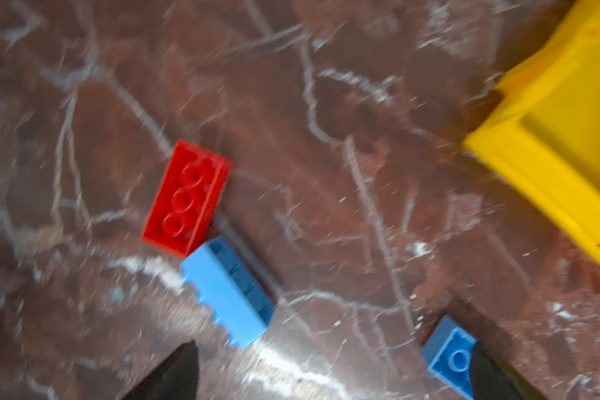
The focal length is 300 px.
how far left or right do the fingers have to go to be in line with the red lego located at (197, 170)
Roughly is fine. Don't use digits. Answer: nine centimetres left
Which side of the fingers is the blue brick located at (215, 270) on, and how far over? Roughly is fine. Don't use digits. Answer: seven centimetres left
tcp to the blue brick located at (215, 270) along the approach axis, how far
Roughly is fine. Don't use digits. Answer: nine centimetres
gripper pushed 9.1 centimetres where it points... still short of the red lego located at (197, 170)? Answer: yes
